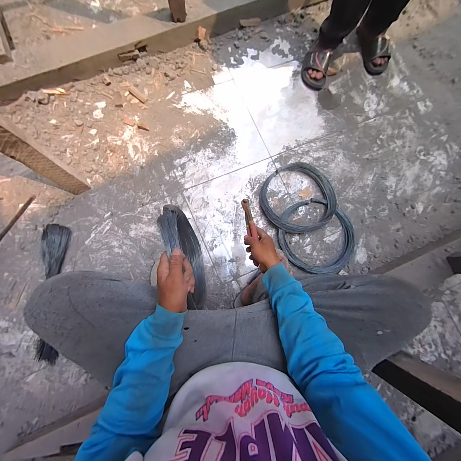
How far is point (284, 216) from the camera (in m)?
0.753
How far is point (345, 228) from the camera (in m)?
0.761
